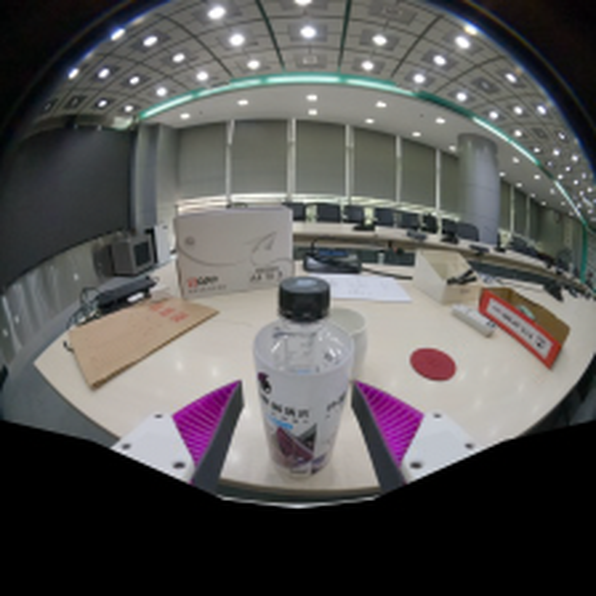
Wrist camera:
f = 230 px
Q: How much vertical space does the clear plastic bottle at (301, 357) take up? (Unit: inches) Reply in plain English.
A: It stands 7.4 inches high.
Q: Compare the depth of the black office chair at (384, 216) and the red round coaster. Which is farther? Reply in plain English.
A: That's the black office chair.
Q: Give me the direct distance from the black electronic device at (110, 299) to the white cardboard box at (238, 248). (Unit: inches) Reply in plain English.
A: approx 15.6 inches
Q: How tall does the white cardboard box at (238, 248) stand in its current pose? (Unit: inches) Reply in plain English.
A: I'd say 8.4 inches.
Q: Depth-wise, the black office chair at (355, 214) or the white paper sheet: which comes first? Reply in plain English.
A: It looks like the white paper sheet is nearer.
